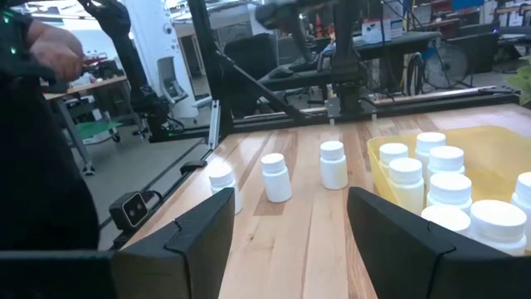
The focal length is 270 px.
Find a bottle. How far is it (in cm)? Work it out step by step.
Pixel: (334, 174)
Endpoints: (333, 141), (333, 188)
Apparent size = 188 − 141 = 47 px
Real size ≈ 7.6 cm
Distance from the camera = focal length × real size ÷ apparent size = 270 × 7.6 ÷ 47 = 43.7 cm
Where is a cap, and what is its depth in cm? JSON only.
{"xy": [393, 150], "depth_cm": 35.9}
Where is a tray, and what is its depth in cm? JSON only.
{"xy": [496, 149], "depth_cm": 38.0}
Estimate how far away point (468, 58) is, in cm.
332.0
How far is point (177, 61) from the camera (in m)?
3.905
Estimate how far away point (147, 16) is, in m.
3.551
